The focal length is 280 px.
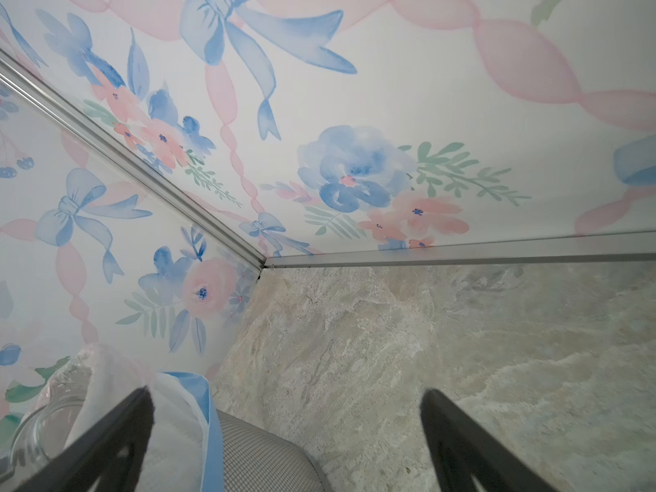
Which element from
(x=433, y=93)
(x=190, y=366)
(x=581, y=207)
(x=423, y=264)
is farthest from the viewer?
(x=190, y=366)

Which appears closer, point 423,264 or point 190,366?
point 423,264

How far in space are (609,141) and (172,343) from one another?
0.697m

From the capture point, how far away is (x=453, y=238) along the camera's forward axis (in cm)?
40.6

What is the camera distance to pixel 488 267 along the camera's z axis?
360 mm

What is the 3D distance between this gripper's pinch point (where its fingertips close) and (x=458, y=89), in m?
0.265

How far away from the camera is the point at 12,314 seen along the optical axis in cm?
37.8

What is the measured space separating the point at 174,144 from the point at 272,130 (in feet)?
0.713

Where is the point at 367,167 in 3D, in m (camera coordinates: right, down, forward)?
(0.047, -0.091, 0.354)

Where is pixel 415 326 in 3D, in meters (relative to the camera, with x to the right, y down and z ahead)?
(0.108, 0.096, 0.372)

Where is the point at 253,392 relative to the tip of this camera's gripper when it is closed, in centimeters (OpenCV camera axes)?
(-12.2, 19.2, 38.3)

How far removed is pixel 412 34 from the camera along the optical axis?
0.229m

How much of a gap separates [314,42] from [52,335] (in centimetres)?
58.3

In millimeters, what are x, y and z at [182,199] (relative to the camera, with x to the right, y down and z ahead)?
(-330, -97, 581)

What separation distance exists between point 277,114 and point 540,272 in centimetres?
33.4

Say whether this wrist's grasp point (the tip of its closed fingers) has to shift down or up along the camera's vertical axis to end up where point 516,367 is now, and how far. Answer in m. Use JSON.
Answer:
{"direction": "down", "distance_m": 0.058}

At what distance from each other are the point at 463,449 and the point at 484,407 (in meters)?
0.256

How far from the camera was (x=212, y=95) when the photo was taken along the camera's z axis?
0.337m

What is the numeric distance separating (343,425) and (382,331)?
122mm

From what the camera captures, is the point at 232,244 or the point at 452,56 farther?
the point at 232,244

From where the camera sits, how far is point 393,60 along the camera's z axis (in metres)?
0.247

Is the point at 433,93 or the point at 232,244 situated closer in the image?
the point at 433,93

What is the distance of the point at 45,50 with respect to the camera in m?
0.354

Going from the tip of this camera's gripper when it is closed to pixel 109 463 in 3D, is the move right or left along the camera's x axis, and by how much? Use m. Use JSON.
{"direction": "left", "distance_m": 0.046}

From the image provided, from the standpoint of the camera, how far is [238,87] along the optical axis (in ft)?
1.033

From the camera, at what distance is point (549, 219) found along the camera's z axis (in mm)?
332

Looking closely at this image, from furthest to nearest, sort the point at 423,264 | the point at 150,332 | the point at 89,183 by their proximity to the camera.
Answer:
1. the point at 150,332
2. the point at 89,183
3. the point at 423,264
